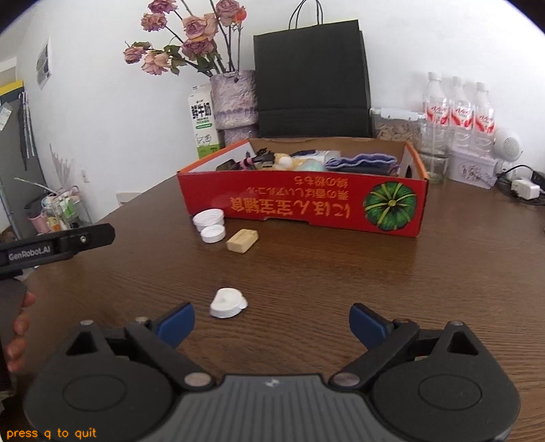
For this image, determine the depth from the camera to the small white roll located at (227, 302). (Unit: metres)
approx. 0.199 meters

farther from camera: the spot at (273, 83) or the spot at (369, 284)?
the spot at (273, 83)

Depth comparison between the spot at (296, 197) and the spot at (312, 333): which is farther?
the spot at (296, 197)

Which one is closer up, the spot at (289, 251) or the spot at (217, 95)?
the spot at (289, 251)

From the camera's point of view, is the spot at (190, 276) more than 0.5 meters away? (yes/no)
no

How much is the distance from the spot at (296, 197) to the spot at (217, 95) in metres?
approx. 0.433 meters

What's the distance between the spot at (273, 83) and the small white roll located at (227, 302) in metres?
approx. 0.498 meters

